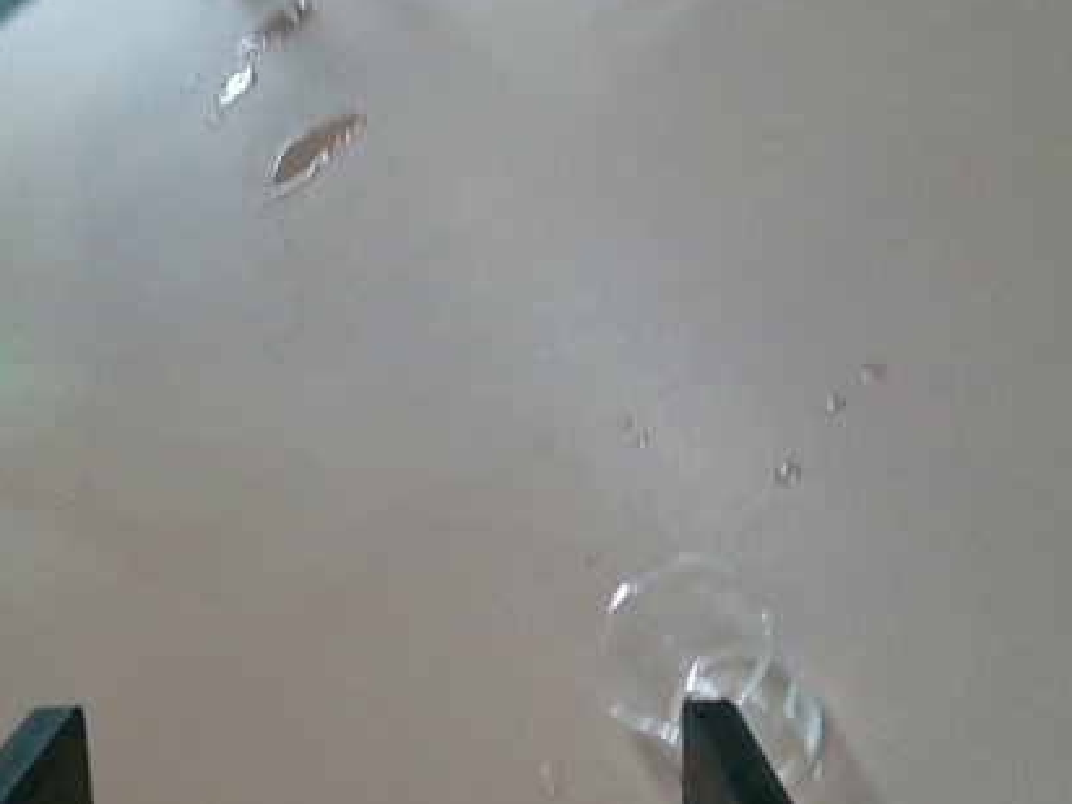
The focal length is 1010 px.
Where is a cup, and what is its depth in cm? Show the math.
Location: (690, 630)
Edge pixels: (604, 626), (812, 694)
Span in pixels = √((812 - 604)² + (694 - 626)²) = 219 px
Real span ≈ 7.3 cm
Distance = focal length · real span / span in pixels = 1010 · 7.3 / 219 = 33.7 cm
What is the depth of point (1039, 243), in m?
0.354
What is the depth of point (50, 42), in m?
1.433
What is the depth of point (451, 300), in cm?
51.9
